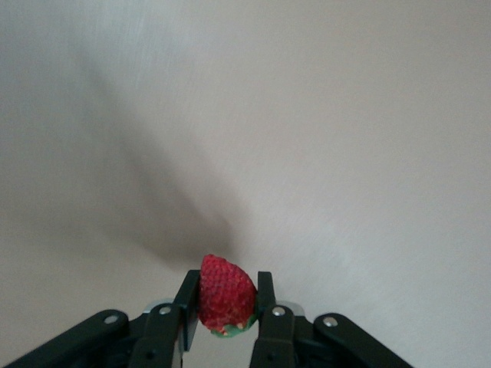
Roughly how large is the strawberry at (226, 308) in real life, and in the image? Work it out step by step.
Physical size ≈ 3.3 cm
Edge pixels: (226, 336), (228, 262)
Apparent size = sqrt((228 - 226)^2 + (336 - 262)^2) = 74 px
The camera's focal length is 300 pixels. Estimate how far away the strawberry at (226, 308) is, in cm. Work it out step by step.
Depth = focal length * physical size / apparent size = 300 * 3.3 / 74 = 13.4 cm
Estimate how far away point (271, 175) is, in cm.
17.5
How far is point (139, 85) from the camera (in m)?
0.160
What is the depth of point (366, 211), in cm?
18.5
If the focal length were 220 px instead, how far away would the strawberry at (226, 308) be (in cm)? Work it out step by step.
Depth = focal length * physical size / apparent size = 220 * 3.3 / 74 = 9.8 cm
